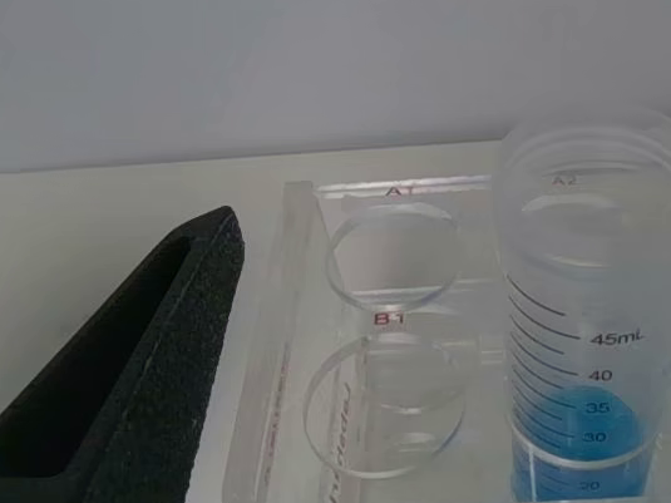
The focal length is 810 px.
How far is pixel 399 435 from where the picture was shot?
0.22m

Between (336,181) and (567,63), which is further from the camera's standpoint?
(336,181)

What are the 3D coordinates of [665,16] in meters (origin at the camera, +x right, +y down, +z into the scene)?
(0.112, -0.080, 0.260)

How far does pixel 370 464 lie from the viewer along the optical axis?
0.21m

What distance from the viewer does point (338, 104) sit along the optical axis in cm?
30.4

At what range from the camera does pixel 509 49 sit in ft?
0.91

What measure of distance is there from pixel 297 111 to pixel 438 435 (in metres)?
0.14

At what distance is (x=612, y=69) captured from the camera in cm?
27.9

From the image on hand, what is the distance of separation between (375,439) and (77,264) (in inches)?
5.62

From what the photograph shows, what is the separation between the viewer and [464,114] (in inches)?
11.89

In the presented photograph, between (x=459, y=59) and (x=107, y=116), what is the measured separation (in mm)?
132

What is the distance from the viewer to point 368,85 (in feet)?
0.97

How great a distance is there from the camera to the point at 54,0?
0.28 metres

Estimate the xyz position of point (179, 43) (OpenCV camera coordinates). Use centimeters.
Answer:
(-5.1, -7.1, 29.2)

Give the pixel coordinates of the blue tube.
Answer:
[595,360]

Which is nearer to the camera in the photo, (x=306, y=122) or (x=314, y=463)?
(x=314, y=463)

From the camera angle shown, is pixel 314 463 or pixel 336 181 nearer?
pixel 314 463

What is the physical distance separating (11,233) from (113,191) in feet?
0.12
